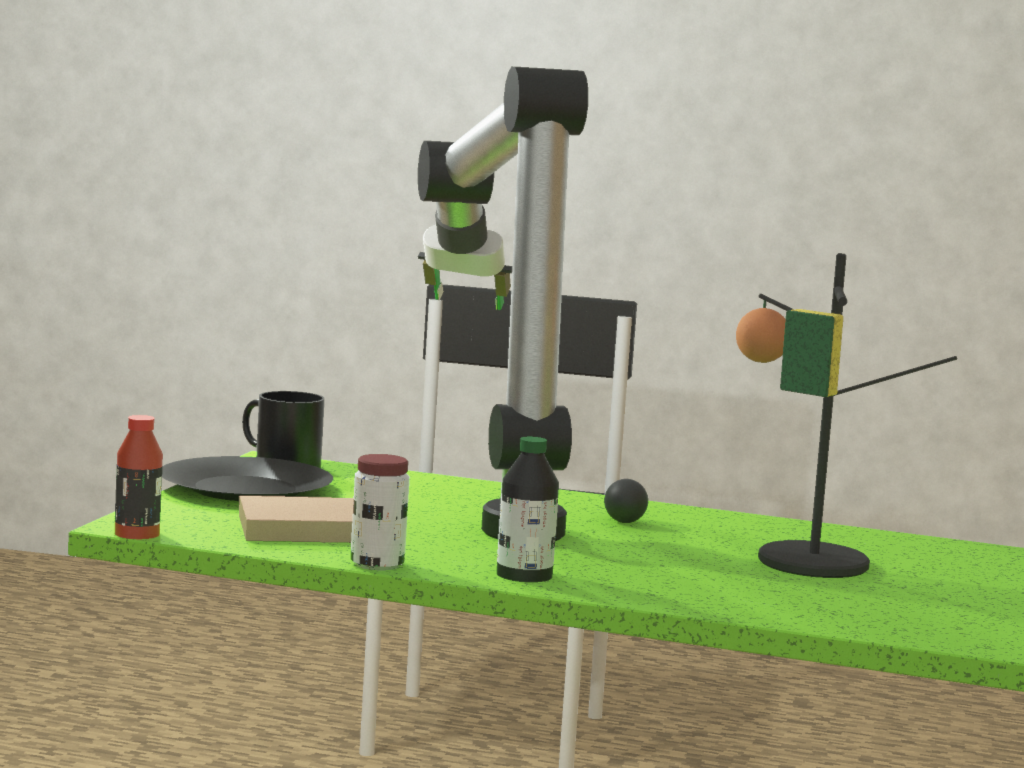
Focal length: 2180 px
**What distance separates the jar at x=380, y=512 from the camera? A rough figure will do.**
I'd say 2.5 m.

**How far do you reckon the mug at x=287, y=426 is from the jar at x=380, y=512? A rough figure will do.**
The distance is about 0.5 m.

**How far away does the spot at x=995, y=542 sit from the point where this was shot? A rough figure will do.**
It's 5.0 m away.

**Tell me how far into the scene the bottle at x=138, y=481 sits, measured from the camera. A rough figure will do.**
Estimated at 2.5 m.

**What's the depth to the spot at x=202, y=303? A rough figure will do.**
Roughly 5.2 m from the viewpoint.

**The spot at x=367, y=7: how much farther than the spot at x=525, y=280? A rough figure will do.**
Roughly 2.4 m.

